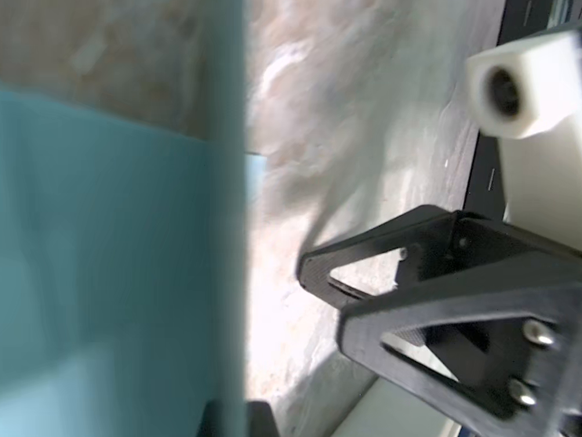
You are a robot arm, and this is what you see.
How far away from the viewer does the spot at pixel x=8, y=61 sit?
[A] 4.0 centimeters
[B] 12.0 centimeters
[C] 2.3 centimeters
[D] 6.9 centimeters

D

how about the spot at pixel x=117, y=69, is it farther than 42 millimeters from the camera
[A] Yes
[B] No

A

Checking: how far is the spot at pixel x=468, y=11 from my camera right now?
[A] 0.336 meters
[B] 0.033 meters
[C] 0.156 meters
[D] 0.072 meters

A

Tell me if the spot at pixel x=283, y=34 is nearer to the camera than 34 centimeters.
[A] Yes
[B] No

A

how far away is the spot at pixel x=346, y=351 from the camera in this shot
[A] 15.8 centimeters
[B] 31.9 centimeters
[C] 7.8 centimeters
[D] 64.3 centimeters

A

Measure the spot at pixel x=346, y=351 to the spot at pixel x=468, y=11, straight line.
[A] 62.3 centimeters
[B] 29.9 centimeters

B

